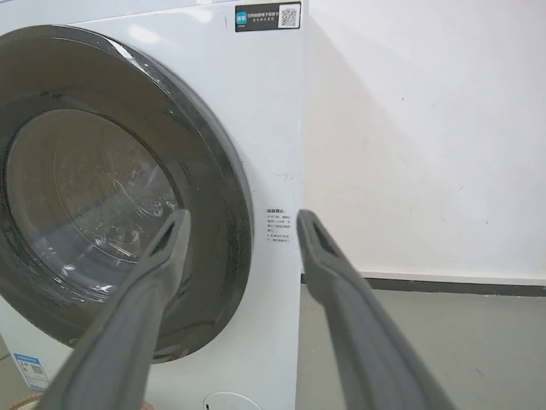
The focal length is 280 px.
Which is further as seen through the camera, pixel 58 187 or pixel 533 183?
pixel 533 183

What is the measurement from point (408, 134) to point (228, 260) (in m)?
0.654

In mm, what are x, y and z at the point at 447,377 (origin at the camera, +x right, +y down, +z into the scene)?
(400, 398, 678)

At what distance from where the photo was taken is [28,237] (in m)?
0.413

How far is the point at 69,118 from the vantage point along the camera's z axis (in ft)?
1.126

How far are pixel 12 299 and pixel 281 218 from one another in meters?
0.477

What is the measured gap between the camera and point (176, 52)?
0.971 feet

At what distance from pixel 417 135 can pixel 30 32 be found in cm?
82.2

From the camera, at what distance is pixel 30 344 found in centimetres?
49.7

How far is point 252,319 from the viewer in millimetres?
415

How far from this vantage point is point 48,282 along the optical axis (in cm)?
42.0

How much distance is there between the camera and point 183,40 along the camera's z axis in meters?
0.292

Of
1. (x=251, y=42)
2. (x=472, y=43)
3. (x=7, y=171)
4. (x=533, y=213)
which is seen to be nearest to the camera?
(x=251, y=42)

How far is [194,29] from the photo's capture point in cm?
28.7

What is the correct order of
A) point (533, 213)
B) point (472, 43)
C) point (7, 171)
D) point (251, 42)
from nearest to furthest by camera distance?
point (251, 42) → point (7, 171) → point (472, 43) → point (533, 213)

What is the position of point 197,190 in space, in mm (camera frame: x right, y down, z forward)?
(-88, -17, 317)

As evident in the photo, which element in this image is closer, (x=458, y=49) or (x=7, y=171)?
(x=7, y=171)

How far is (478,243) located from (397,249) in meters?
0.227

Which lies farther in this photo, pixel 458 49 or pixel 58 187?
pixel 458 49

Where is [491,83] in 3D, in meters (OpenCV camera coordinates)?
(0.528, -0.296, 0.724)

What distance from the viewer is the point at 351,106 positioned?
2.493ft

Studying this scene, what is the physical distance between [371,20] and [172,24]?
57.5 centimetres

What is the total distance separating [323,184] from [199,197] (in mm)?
576
